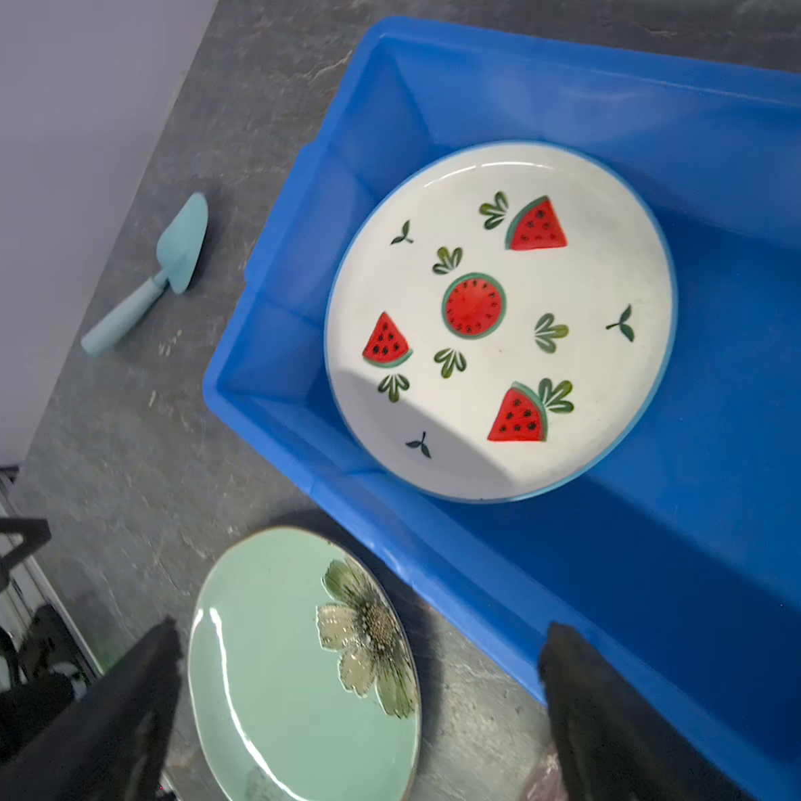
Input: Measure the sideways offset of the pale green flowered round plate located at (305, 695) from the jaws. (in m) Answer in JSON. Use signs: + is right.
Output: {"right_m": -0.036}
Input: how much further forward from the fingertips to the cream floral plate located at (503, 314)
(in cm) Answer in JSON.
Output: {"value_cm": 19.8}
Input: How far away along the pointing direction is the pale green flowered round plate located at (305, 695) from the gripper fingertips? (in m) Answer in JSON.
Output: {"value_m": 0.139}
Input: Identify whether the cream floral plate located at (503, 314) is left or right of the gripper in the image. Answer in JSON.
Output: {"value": "right"}
